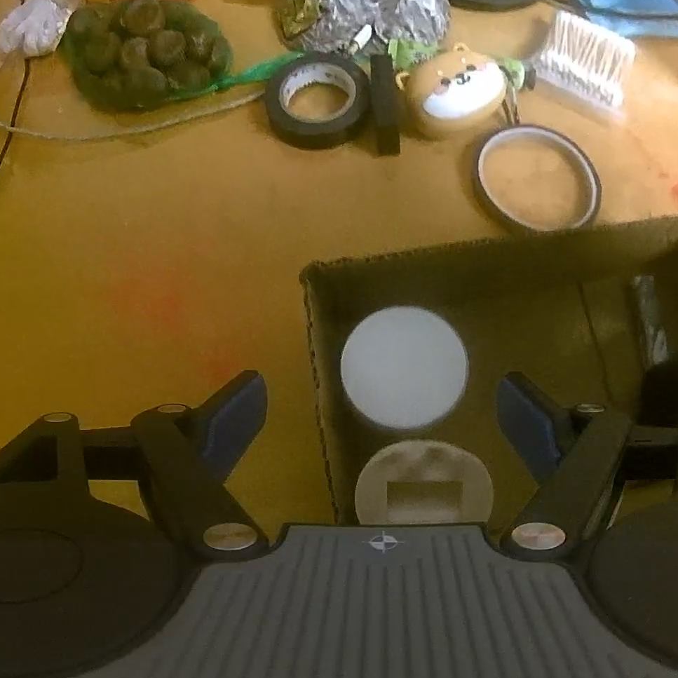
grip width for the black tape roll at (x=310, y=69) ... 2.7 inches.
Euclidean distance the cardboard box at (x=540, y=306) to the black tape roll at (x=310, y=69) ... 8.3 inches.
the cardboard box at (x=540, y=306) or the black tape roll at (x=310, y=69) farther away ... The black tape roll.
